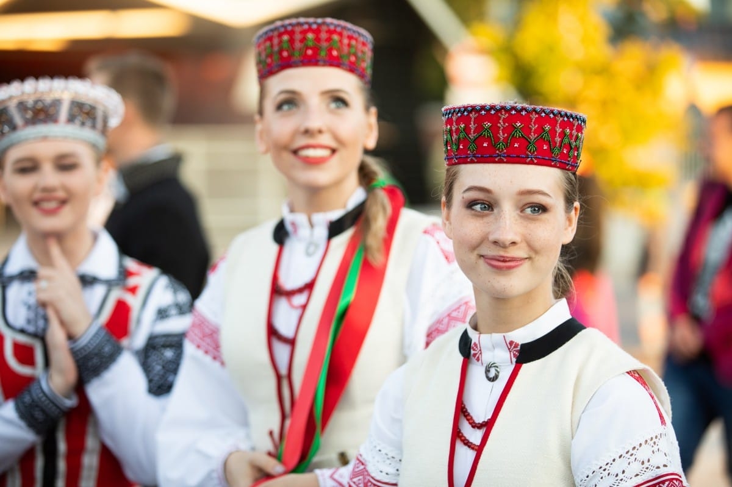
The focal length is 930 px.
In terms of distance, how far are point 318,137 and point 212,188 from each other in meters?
9.87

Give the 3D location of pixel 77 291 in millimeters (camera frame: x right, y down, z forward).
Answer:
(-838, 138, 2686)

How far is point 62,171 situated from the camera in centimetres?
270

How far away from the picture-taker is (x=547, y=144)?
5.92 feet

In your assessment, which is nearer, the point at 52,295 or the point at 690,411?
the point at 52,295

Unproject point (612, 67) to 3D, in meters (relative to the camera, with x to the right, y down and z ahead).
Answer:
(1.88, -1.34, 7.04)

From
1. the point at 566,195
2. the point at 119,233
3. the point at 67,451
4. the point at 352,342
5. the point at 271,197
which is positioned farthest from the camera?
the point at 271,197

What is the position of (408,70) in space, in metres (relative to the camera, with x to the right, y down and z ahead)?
(0.57, -2.31, 12.34)

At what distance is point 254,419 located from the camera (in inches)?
94.9

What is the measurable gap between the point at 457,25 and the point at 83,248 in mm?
8340

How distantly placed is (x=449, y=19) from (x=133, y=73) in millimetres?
6717

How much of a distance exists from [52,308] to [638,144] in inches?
219

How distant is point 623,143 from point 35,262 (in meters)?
5.35

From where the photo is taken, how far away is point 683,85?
28.6ft

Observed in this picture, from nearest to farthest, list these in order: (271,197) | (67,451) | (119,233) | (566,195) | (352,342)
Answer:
(566,195)
(352,342)
(67,451)
(119,233)
(271,197)

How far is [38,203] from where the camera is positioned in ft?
8.82

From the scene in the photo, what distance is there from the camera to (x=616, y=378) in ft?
5.58

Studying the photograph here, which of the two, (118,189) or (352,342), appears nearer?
(352,342)

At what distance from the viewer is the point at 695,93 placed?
11.4 metres

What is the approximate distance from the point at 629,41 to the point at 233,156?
6.05 meters

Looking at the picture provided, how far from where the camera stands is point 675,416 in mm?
4133

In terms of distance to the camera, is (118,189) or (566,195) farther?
(118,189)

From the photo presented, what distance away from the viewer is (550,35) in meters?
6.96
